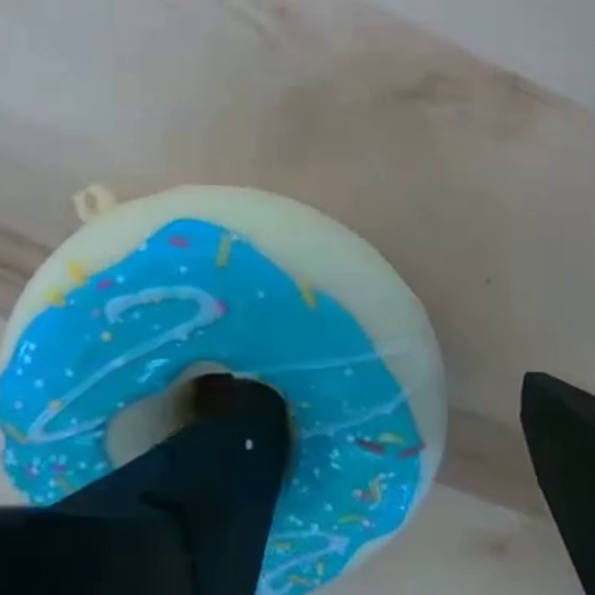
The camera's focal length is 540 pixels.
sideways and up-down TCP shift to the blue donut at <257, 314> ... left by 0.9 inches; up by 1.1 inches
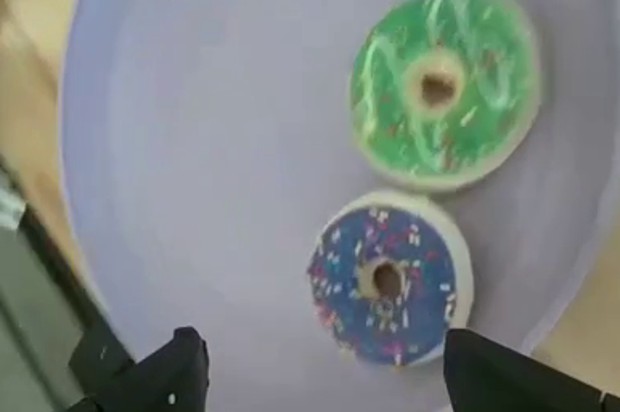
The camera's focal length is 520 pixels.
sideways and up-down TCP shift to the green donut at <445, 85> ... right by 1.3 inches; up by 2.0 inches
